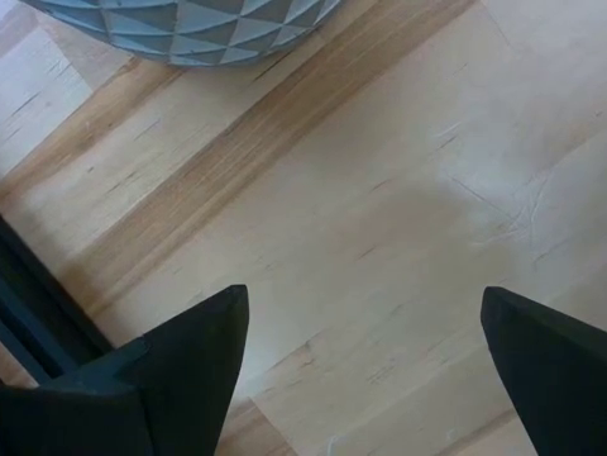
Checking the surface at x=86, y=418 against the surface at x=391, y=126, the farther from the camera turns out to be the surface at x=391, y=126.
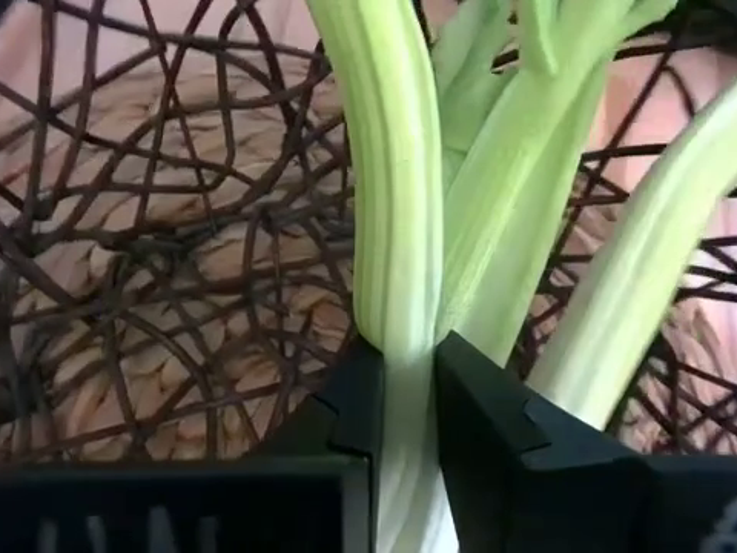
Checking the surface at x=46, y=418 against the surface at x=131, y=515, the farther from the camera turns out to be the surface at x=46, y=418.
